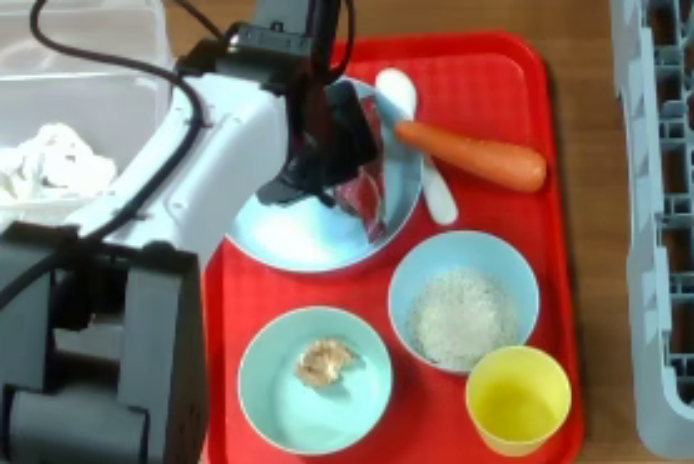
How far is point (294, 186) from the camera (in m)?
0.878
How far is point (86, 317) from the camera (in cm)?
57.4
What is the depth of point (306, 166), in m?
0.831
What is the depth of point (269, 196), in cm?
88.0
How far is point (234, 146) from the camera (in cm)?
62.9
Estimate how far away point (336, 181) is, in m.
0.895
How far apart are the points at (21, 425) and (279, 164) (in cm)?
23.0
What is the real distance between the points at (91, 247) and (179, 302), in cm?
5.8
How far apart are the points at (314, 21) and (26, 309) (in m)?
0.329
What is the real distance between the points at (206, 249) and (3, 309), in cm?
11.2
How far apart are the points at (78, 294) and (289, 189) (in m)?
0.333
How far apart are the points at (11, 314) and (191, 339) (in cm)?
8.3
